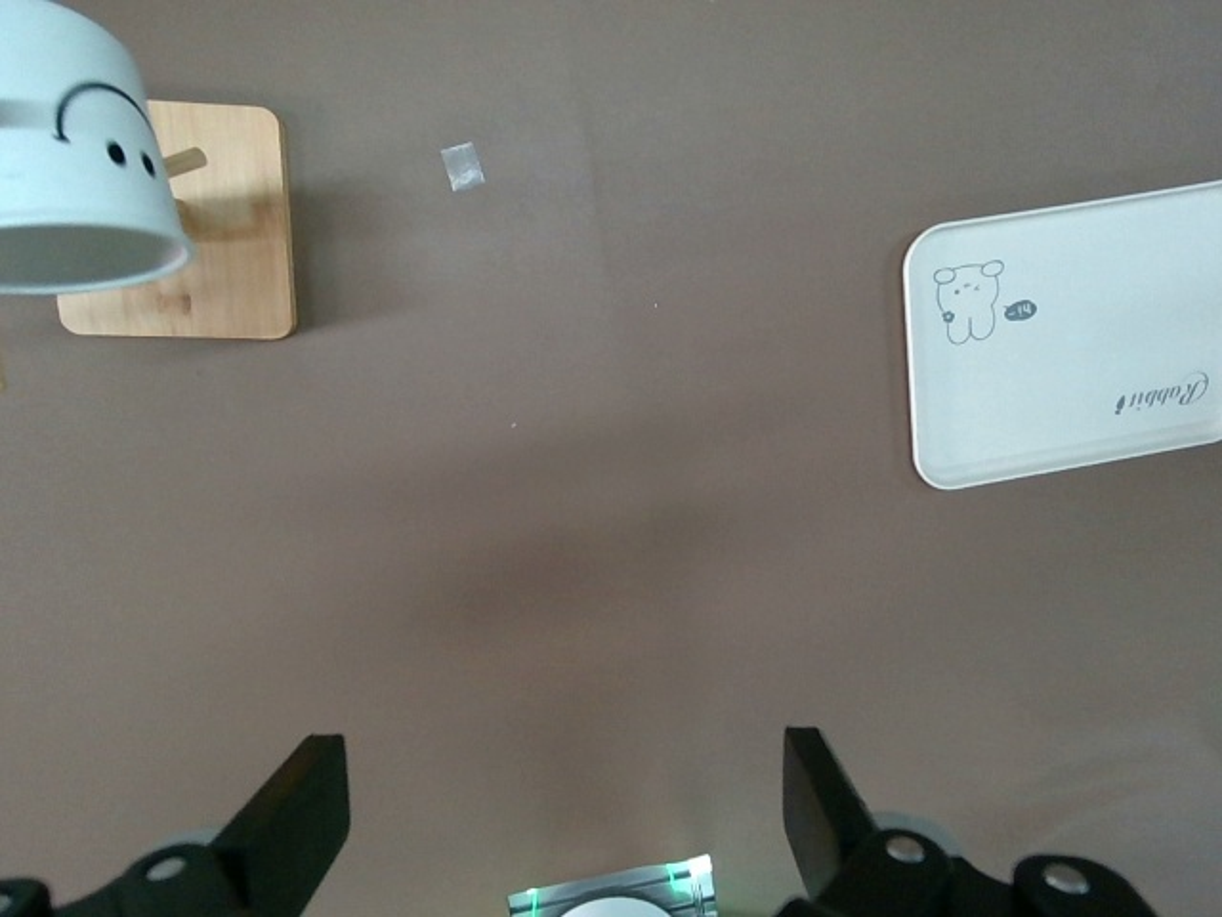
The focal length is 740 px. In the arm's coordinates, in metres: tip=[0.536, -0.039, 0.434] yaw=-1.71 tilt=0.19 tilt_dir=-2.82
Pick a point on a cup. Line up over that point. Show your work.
Cup: at (79, 182)
Going straight down, the gripper lands at: (556, 408)
Error right in the picture ≈ -0.169 m
Error up in the picture ≈ 0.138 m
Picture right, in the arm's axes = (cos(yaw), sin(yaw)) = (cos(-1.71), sin(-1.71)) = (-0.139, -0.990)
Picture up, in the arm's axes = (-sin(yaw), cos(yaw)) = (0.990, -0.139)
Move = error right · picture right + error up · picture up = -0.169 · (-0.139, -0.990) + 0.138 · (0.990, -0.139) = (0.160, 0.148) m
New position = tip + move = (0.536, -0.039) + (0.160, 0.148) = (0.696, 0.109) m
Length of the move = √(0.160² + 0.148²) = 0.218 m
Lined up before the move (within 0.02 m)? 0.218 ≥ 0.02, so no
